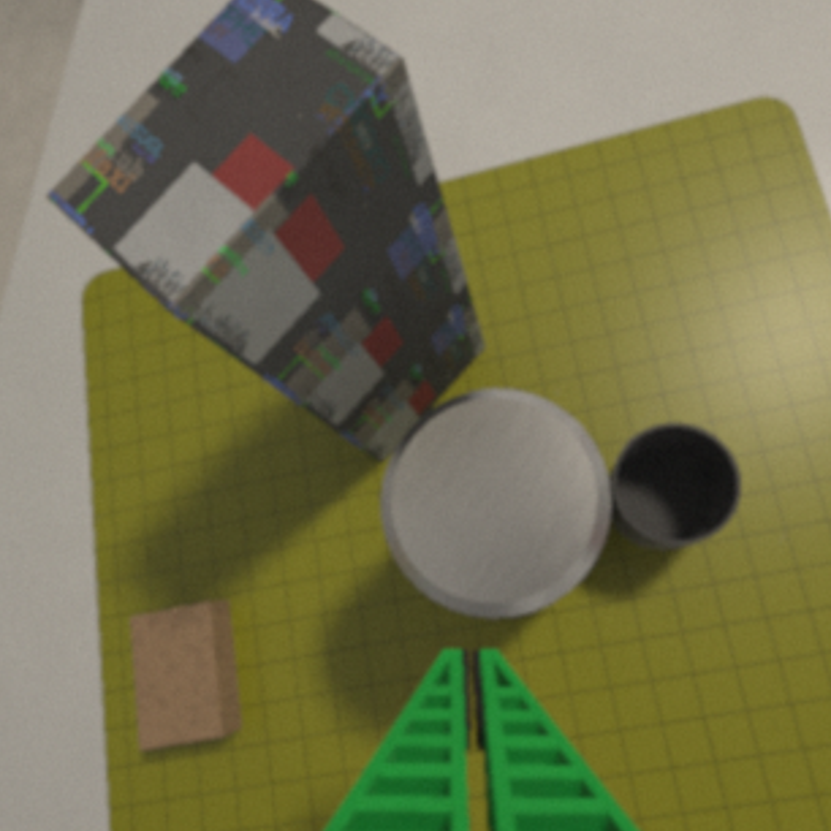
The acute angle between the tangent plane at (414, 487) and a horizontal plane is 0°.
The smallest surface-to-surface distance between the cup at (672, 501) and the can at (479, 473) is 0.9 cm.
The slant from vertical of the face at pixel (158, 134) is 90°.
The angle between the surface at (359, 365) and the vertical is 0°.
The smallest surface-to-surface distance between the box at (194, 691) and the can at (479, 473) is 11.2 cm.
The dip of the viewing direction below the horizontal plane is 70°.
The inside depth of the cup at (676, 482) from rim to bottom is 4.0 cm.
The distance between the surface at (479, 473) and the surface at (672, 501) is 13.7 cm.
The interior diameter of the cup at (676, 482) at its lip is 4.5 cm.
